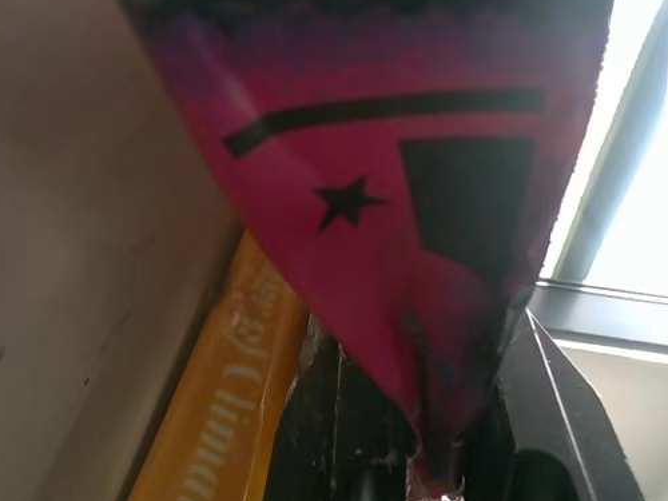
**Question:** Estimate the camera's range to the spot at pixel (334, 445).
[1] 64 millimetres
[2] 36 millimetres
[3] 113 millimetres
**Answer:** [1] 64 millimetres

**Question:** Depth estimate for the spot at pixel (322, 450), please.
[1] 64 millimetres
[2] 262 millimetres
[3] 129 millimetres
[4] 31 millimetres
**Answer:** [1] 64 millimetres

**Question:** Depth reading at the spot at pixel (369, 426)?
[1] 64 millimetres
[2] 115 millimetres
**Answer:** [1] 64 millimetres

